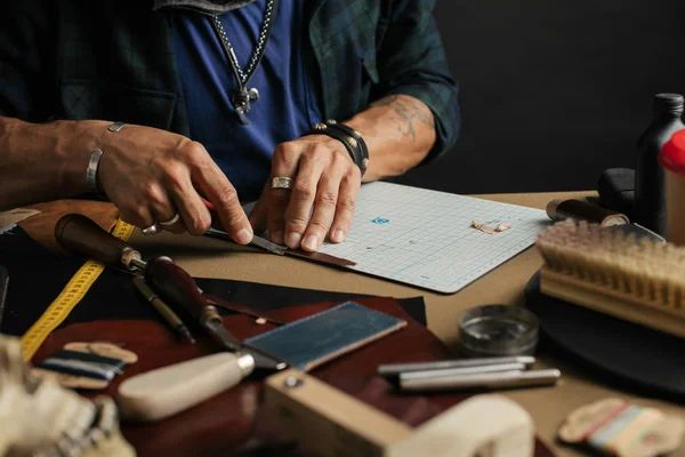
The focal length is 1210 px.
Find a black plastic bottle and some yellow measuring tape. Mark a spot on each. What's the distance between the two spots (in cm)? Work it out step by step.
Black plastic bottle: at (650, 162), depth ≈ 158.9 cm
Yellow measuring tape: at (67, 298), depth ≈ 146.8 cm
Offset across the image ≈ 76.0 cm
Depth offset = 158.9 - 146.8 = 12.1 cm
Distance = √(offset across the image² + depth offset²) = √(76.0² + 12.1²) = 77.0 cm
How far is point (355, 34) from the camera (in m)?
2.15
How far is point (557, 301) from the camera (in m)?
1.36
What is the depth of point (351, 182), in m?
1.75
